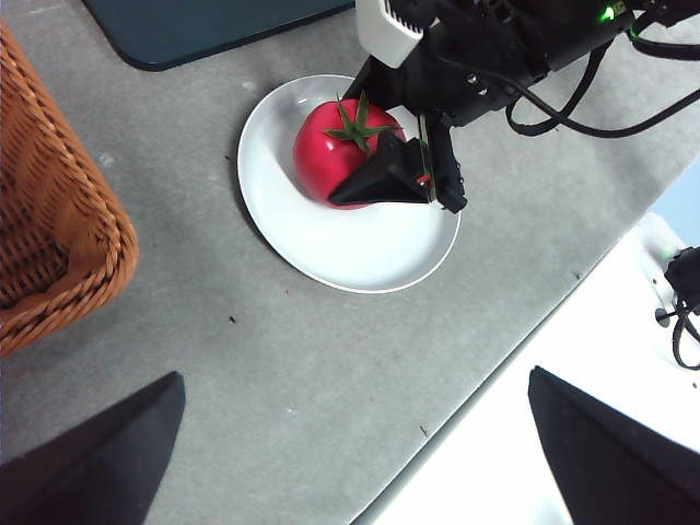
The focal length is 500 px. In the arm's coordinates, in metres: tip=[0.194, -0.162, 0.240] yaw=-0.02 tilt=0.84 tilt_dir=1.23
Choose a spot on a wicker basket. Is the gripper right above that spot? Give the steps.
Wicker basket: at (69, 246)
Spot straight below the gripper: (245, 449)
Error right in the picture ≈ -0.114 m
Error up in the picture ≈ 0.107 m
Picture right, in the arm's axes = (cos(yaw), sin(yaw)) = (cos(-0.02), sin(-0.02)) = (1.000, -0.020)
Picture up, in the arm's axes = (-sin(yaw), cos(yaw)) = (0.020, 1.000)
Move = error right × picture right + error up × picture up = -0.114 × (1.000, -0.020) + 0.107 × (0.020, 1.000) = (-0.112, 0.109) m
New position = tip + move = (0.194, -0.162) + (-0.112, 0.109) = (0.082, -0.053) m
Length of the move = √((-0.112)² + 0.109²) = 0.156 m
Lined up (within 0.02 m)? 0.156 ≥ 0.02, so no
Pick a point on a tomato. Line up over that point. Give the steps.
Tomato: at (334, 142)
Spot straight below the gripper: (245, 449)
Error right in the picture ≈ 0.034 m
Error up in the picture ≈ 0.190 m
Picture right, in the arm's axes = (cos(yaw), sin(yaw)) = (cos(-0.02), sin(-0.02)) = (1.000, -0.020)
Picture up, in the arm's axes = (-sin(yaw), cos(yaw)) = (0.020, 1.000)
Move = error right × picture right + error up × picture up = 0.034 × (1.000, -0.020) + 0.190 × (0.020, 1.000) = (0.038, 0.189) m
New position = tip + move = (0.194, -0.162) + (0.038, 0.189) = (0.232, 0.027) m
Length of the move = √(0.038² + 0.189²) = 0.193 m
Lined up before the move (within 0.02 m)? 0.193 ≥ 0.02, so no
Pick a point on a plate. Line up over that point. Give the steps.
Plate: at (377, 248)
Spot straight below the gripper: (245, 449)
Error right in the picture ≈ 0.090 m
Error up in the picture ≈ 0.149 m
Picture right, in the arm's axes = (cos(yaw), sin(yaw)) = (cos(-0.02), sin(-0.02)) = (1.000, -0.020)
Picture up, in the arm's axes = (-sin(yaw), cos(yaw)) = (0.020, 1.000)
Move = error right × picture right + error up × picture up = 0.090 × (1.000, -0.020) + 0.149 × (0.020, 1.000) = (0.093, 0.147) m
New position = tip + move = (0.194, -0.162) + (0.093, 0.147) = (0.287, -0.015) m
Length of the move = √(0.093² + 0.147²) = 0.174 m
Lined up before the move (within 0.02 m)? 0.174 ≥ 0.02, so no
